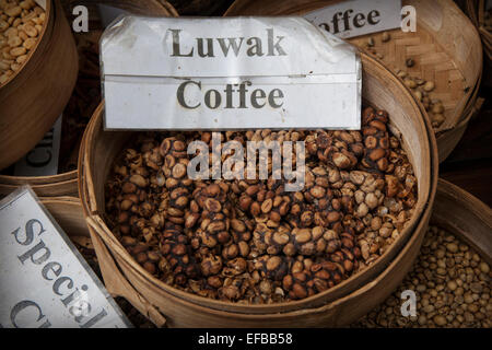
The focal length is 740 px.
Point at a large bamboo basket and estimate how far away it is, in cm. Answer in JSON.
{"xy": [236, 313], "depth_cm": 53.7}
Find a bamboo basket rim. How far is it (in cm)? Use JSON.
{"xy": [220, 303], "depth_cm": 53.2}
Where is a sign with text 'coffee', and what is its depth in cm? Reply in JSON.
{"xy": [227, 76], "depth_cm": 62.1}
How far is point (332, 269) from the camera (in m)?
0.566
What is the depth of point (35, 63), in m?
0.640
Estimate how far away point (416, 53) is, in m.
0.786
